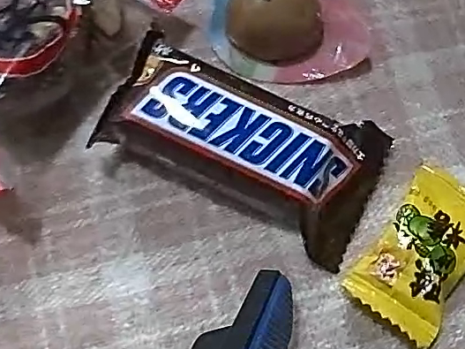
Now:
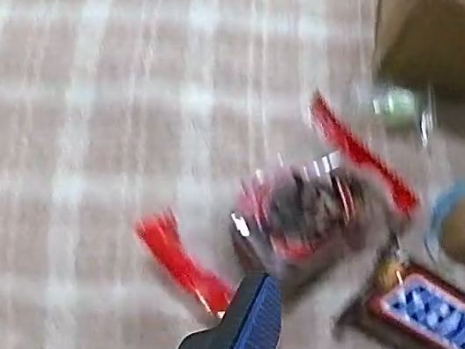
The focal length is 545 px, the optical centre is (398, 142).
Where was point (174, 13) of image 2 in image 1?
out of view
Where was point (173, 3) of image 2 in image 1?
out of view
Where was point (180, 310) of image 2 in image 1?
out of view
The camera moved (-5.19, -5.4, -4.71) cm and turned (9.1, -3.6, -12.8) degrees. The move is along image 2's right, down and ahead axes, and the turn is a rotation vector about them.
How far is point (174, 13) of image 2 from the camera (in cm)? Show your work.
Match in image 1: out of view, so can't triangulate
Depth ≈ 21.2 cm
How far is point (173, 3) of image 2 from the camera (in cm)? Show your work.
Match in image 1: out of view, so can't triangulate
Depth ≈ 21.4 cm
